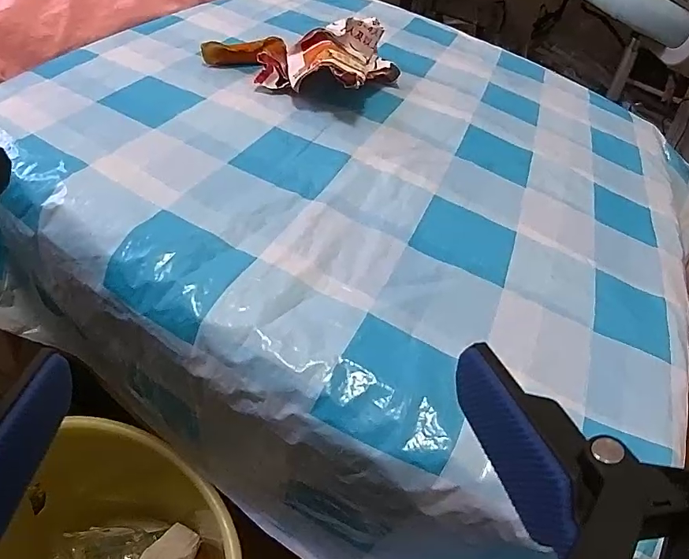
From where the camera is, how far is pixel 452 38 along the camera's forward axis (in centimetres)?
50.9

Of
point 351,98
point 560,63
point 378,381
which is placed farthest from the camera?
point 560,63

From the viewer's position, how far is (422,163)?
12.35 inches

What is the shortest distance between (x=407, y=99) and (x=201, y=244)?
23.4 cm

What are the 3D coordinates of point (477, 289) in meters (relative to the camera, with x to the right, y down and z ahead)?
(0.068, 0.006, 0.244)

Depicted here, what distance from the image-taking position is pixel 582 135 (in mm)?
405

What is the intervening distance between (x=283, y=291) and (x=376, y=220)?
0.076m

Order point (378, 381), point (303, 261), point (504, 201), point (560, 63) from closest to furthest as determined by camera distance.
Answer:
point (378, 381)
point (303, 261)
point (504, 201)
point (560, 63)

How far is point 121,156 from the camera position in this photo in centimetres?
25.3

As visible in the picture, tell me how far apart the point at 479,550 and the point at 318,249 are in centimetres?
16.3

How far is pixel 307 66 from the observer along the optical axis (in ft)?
1.092

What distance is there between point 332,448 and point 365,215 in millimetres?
130

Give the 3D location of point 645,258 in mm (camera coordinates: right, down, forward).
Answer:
(214, -7, 295)

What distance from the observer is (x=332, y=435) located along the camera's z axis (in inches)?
7.26

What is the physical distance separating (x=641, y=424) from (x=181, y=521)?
1.390 feet

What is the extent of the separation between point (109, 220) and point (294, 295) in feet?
0.325

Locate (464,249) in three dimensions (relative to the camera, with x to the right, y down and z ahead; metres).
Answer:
(0.067, -0.016, 0.263)

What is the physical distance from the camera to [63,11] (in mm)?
333

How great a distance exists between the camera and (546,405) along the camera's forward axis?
9.0cm

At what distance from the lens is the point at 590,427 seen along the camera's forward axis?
0.195 metres

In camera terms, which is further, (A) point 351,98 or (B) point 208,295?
(A) point 351,98

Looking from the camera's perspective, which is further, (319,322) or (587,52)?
(587,52)
